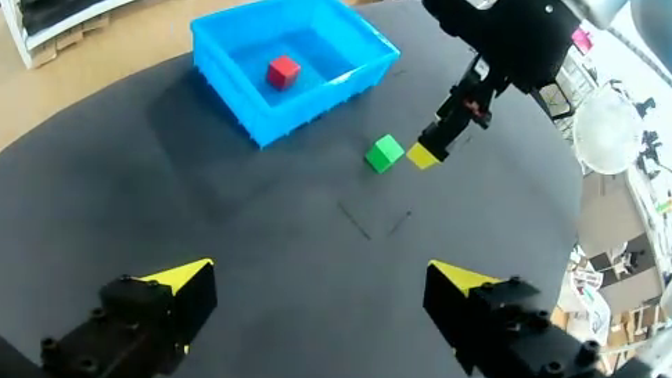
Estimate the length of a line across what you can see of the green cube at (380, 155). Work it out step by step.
Real span ≈ 4.2 cm
Endpoints: (371, 164), (397, 141)
Apparent span = sqrt((397 - 371)^2 + (164 - 141)^2) = 35 px
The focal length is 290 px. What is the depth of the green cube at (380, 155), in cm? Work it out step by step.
Distance from the camera = focal length * real span / apparent span = 290 * 4.2 / 35 = 34.8 cm
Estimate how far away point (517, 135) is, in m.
0.508
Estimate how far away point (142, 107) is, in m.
0.299
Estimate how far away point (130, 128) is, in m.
0.282
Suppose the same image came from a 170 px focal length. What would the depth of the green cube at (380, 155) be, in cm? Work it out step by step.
Distance from the camera = focal length * real span / apparent span = 170 * 4.2 / 35 = 20.4 cm
